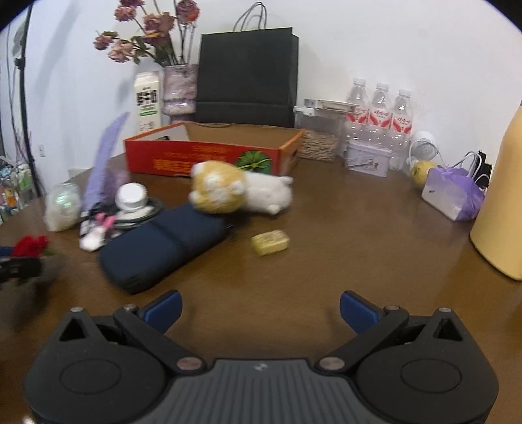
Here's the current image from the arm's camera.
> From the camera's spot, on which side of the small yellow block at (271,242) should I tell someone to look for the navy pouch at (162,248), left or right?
Left.
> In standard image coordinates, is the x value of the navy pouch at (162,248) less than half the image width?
Yes.
